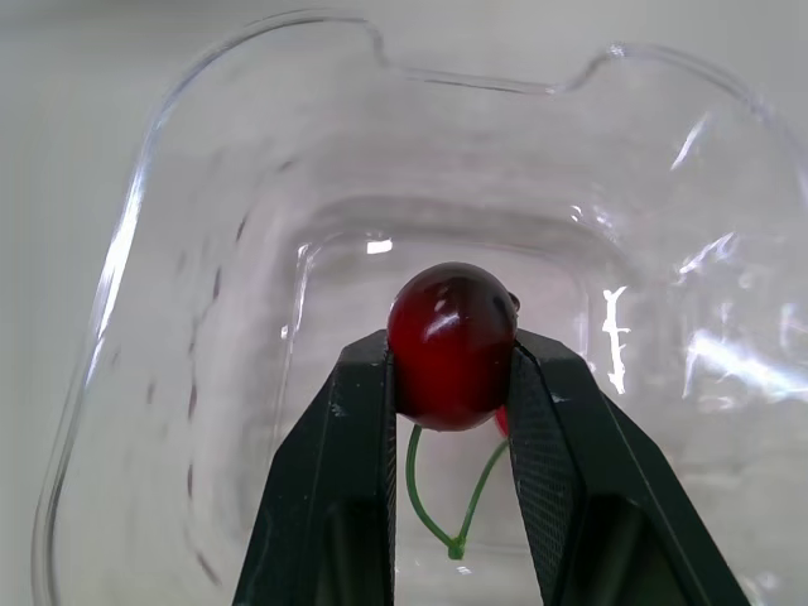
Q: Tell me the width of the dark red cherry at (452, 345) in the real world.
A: about 2.2 centimetres
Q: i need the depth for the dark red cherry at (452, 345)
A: about 8.3 centimetres
